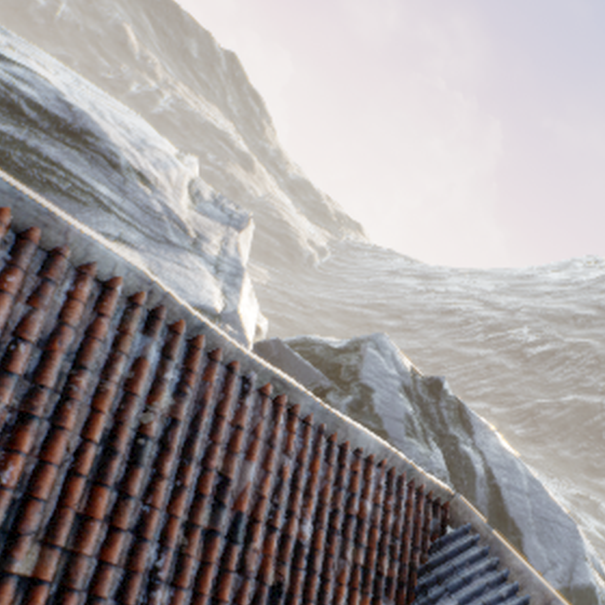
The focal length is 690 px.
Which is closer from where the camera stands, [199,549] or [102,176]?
[199,549]

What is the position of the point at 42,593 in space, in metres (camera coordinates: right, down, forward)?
(-1.41, 1.65, 4.03)

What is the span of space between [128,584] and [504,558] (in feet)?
13.2

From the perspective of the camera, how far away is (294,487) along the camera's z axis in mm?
5836

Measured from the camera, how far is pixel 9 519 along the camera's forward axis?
4114 mm

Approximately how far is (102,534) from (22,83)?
19.6 meters

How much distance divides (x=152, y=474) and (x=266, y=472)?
105 centimetres

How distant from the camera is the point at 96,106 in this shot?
2397 centimetres

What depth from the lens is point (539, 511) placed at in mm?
21692

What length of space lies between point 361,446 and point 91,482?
284cm

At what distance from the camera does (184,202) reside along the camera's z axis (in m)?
23.7

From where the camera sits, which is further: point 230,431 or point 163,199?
point 163,199

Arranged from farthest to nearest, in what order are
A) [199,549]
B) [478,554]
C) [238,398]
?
[478,554]
[238,398]
[199,549]

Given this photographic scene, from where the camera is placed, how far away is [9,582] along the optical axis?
3.94 metres

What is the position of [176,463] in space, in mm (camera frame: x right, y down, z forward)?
(-850, 1169, 5050)

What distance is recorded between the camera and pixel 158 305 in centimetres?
531

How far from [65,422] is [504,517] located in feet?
63.5

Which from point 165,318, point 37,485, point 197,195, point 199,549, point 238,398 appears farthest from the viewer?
point 197,195

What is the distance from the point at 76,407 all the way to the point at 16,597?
1.13 metres

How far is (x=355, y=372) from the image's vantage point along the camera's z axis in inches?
932

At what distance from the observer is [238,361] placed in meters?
5.74

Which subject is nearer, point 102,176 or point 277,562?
point 277,562

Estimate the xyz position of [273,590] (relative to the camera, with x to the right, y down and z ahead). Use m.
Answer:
(-0.22, 2.29, 5.33)
